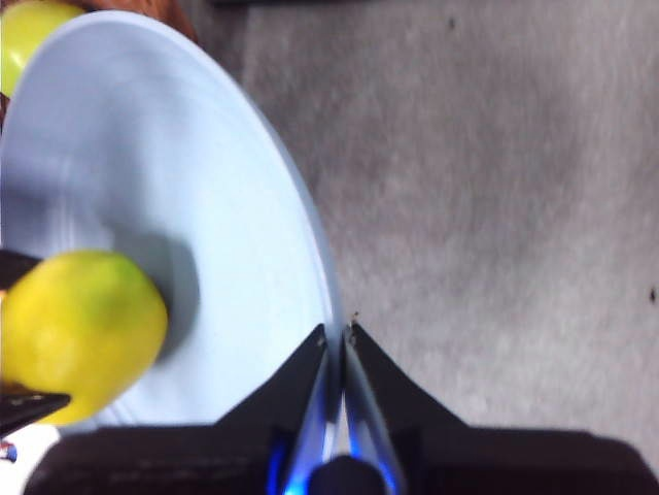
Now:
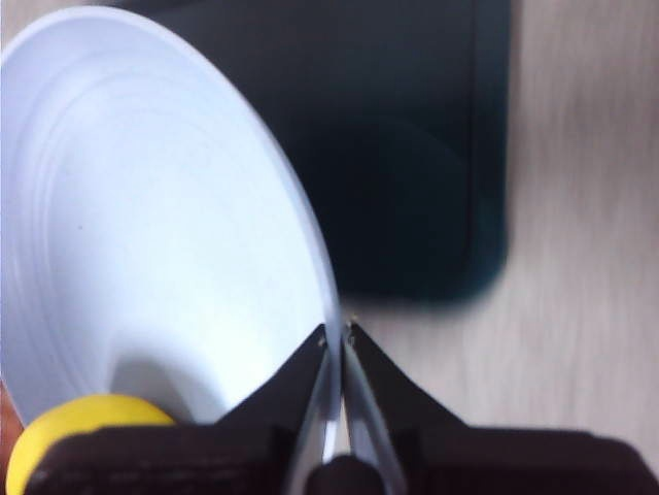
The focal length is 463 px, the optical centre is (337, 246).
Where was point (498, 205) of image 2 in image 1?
out of view
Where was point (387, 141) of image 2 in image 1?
out of view
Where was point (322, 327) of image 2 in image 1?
on the gripper
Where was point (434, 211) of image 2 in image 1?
out of view
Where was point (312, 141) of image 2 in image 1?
out of view
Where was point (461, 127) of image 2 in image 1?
out of view
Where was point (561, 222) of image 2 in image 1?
out of view
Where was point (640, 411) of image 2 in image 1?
out of view
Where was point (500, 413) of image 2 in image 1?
[588, 79]
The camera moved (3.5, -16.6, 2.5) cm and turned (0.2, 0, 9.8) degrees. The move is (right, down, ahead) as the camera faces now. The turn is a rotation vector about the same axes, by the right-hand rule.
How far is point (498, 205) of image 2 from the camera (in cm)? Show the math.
Match in image 1: out of view, so can't triangulate
Depth by eye ≈ 18.1 cm
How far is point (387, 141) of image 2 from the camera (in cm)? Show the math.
Match in image 1: out of view, so can't triangulate
Depth by eye ≈ 20.1 cm
